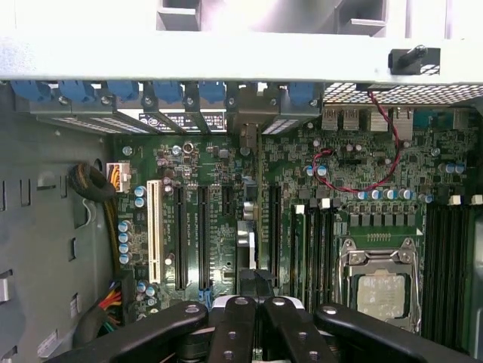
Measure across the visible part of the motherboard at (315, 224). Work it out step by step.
True span ~ 30.9 cm
Opposite edges: (118, 229), (467, 221)
Apparent span = sqrt((467 - 118)**2 + (229 - 221)**2) = 349 px
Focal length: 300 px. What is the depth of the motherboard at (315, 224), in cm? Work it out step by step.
Depth = focal length * true span / apparent span = 300 * 30.9 / 349 = 26.6 cm
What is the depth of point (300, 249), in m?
0.261
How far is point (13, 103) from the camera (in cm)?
14.2
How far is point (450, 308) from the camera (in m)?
0.271
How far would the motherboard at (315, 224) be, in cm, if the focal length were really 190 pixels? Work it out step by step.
Depth = focal length * true span / apparent span = 190 * 30.9 / 349 = 16.8 cm
